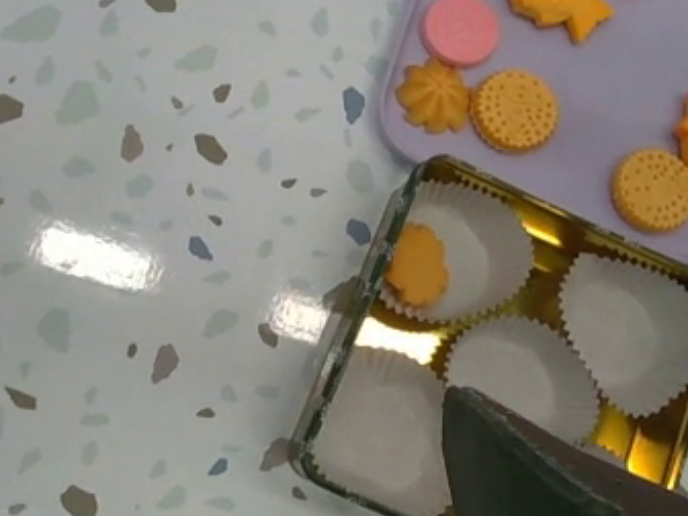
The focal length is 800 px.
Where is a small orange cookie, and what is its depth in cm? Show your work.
Location: (656, 193)
Edge pixels: (623, 160), (685, 222)
Size in the image = √((685 - 623)² + (222 - 160)²) = 88 px
Physical size ≈ 4.8 cm
Distance = focal length × physical size / size in the image = 800 × 4.8 / 88 = 43.6 cm
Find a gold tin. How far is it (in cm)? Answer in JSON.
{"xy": [652, 443], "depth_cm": 39.2}
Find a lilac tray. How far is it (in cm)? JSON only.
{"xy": [619, 84], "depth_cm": 46.4}
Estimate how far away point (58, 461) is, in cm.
39.5
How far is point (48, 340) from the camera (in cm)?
40.6
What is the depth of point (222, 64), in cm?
44.5
